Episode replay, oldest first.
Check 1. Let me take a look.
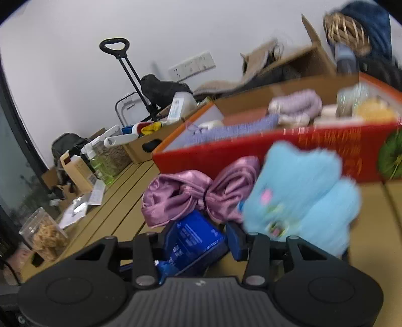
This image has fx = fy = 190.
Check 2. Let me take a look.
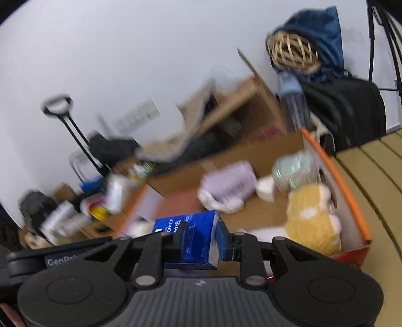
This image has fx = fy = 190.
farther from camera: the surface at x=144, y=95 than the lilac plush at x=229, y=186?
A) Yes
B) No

A

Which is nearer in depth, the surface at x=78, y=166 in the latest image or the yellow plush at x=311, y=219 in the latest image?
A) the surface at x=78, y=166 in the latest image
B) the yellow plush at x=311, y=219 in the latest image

B

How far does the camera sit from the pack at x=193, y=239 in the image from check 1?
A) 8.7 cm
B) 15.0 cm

B

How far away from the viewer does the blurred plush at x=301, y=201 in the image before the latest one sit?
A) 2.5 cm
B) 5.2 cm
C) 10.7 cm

C

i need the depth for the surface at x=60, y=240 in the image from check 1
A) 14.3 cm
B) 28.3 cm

B

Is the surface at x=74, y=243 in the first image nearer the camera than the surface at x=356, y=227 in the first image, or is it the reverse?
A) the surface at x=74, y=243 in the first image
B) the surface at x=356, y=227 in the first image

B

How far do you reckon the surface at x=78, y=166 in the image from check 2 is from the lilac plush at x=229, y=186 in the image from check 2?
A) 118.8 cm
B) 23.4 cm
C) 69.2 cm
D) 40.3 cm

A

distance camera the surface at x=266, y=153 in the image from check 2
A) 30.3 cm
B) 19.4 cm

A

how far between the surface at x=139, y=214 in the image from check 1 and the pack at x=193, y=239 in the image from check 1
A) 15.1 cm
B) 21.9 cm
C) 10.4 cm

A

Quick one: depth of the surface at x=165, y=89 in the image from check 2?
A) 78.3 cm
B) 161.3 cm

A

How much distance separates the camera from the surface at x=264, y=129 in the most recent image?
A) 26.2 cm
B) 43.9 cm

B

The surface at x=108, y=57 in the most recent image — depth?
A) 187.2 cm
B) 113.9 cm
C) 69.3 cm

C

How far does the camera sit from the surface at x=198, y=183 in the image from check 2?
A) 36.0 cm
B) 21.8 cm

A

